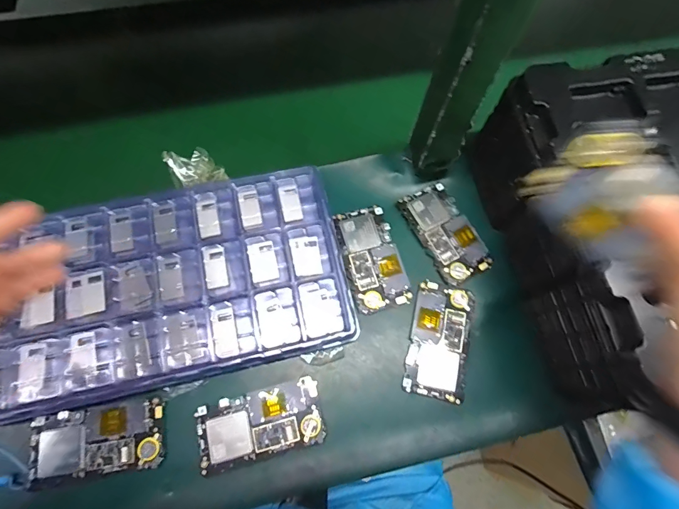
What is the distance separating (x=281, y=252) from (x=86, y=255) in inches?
8.14

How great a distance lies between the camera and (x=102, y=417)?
1.264 ft

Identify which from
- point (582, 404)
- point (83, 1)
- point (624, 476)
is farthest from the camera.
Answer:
point (83, 1)

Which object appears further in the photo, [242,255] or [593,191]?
[242,255]

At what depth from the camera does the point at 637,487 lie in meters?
0.224

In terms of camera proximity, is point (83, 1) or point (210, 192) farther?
point (83, 1)

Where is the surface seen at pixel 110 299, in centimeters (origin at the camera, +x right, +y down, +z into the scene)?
(-23.7, 4.7, 40.0)

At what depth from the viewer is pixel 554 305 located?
0.387 metres

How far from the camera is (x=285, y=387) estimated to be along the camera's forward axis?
1.317ft

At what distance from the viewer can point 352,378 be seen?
413 millimetres

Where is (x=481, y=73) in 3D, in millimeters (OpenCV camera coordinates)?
(126, -159, 333)

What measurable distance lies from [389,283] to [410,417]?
5.72 inches

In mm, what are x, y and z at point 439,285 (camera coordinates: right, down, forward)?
(118, 37, 446)

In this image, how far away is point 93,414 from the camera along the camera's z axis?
388 mm

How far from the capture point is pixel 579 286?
343mm

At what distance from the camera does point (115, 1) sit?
0.568 meters

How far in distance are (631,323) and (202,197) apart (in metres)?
0.433

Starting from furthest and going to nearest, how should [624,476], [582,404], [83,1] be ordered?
[83,1] > [582,404] > [624,476]

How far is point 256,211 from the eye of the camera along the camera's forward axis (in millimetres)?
441

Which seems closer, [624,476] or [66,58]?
[624,476]

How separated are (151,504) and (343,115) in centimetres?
54.9

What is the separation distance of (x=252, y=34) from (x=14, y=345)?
60.1 cm

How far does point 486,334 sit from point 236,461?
297mm
